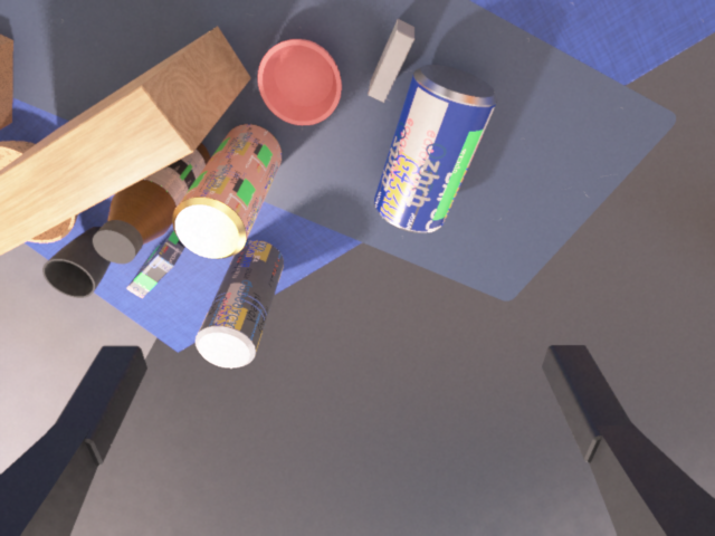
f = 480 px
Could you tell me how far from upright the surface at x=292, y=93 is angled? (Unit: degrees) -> 89 deg
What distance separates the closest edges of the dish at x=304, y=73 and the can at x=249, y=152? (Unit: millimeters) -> 26 millimeters
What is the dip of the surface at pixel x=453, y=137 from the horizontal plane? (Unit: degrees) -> 10 deg
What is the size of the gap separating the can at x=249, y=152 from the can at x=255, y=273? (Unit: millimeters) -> 74 millimeters
